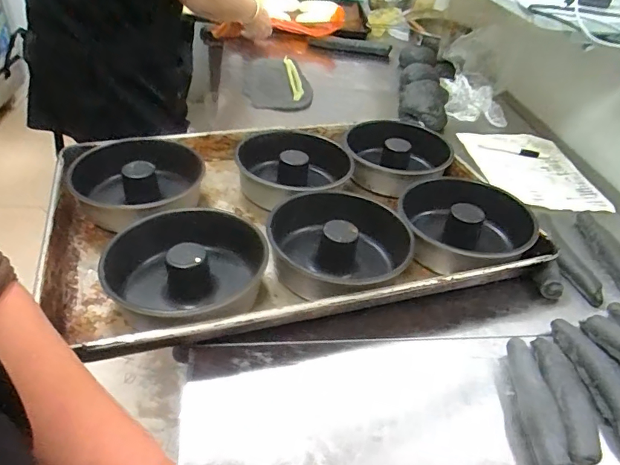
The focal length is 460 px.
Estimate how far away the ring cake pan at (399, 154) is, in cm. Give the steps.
Opposite edges: (349, 153), (453, 153)
Actual span ≈ 17.2 cm
Span in the image = 453 - 349 = 104 px
Distance from the camera = focal length * actual span / span in the image = 460 * 17.2 / 104 = 76.1 cm
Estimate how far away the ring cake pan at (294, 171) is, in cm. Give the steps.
Opposite edges: (236, 163), (353, 163)
Actual span ≈ 17.8 cm
Span in the image = 353 - 236 = 117 px
Distance from the camera = focal length * actual span / span in the image = 460 * 17.8 / 117 = 70.0 cm
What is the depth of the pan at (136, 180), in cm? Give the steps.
Opposite edges: (74, 200), (200, 157)
Actual span ≈ 18.6 cm
Span in the image = sqrt((200 - 74)^2 + (200 - 157)^2) = 133 px
Distance from the camera = focal length * actual span / span in the image = 460 * 18.6 / 133 = 64.3 cm
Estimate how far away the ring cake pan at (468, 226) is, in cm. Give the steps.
Opposite edges: (402, 219), (535, 219)
Actual span ≈ 17.7 cm
Span in the image = 535 - 402 = 133 px
Distance from the camera = focal length * actual span / span in the image = 460 * 17.7 / 133 = 61.2 cm
